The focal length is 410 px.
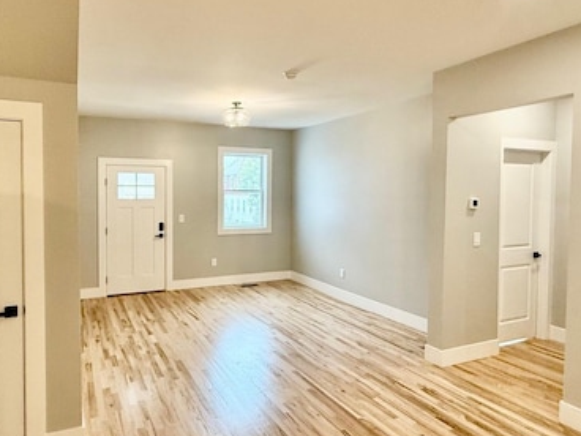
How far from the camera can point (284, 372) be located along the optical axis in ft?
12.1

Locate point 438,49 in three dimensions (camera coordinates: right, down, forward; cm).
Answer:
(112, -132, 332)

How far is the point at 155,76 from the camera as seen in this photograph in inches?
149

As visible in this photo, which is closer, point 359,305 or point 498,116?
point 498,116

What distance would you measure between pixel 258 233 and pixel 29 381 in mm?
5175

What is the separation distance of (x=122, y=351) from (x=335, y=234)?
3589 mm

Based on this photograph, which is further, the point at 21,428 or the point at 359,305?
the point at 359,305

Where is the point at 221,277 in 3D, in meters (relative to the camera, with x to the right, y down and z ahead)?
(-1.23, 1.00, 6.93)

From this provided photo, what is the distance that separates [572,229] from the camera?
3.03 m

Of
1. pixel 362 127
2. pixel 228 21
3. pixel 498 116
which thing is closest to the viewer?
pixel 228 21

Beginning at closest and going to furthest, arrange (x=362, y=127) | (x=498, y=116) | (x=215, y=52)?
(x=215, y=52) < (x=498, y=116) < (x=362, y=127)

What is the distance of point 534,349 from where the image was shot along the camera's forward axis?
4573 mm

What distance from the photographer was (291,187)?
7507mm

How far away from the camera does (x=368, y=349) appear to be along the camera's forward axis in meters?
4.33

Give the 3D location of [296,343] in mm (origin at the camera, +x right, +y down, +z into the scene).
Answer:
(20, 1323, 4400)

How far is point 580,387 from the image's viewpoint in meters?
3.01

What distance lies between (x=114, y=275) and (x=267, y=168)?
10.3ft

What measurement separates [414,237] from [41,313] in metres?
4.06

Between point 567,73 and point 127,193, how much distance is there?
5418 mm

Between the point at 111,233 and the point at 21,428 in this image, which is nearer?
the point at 21,428

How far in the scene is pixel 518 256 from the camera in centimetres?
470

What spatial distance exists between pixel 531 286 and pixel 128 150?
5.56 meters

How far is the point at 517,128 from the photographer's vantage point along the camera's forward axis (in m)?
4.43
